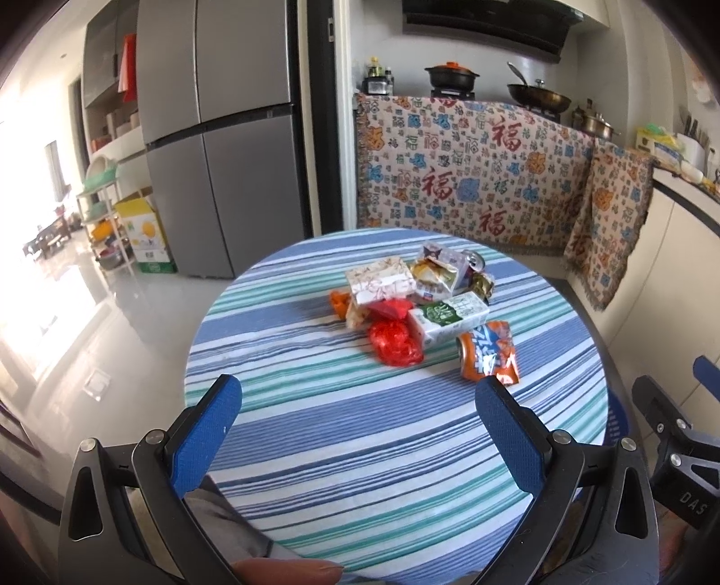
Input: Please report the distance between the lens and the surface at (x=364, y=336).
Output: 34.5 centimetres
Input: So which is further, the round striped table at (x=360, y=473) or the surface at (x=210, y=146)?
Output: The surface at (x=210, y=146)
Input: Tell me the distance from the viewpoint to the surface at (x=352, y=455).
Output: 22.5 centimetres
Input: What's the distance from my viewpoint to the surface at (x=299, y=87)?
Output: 65.1 centimetres
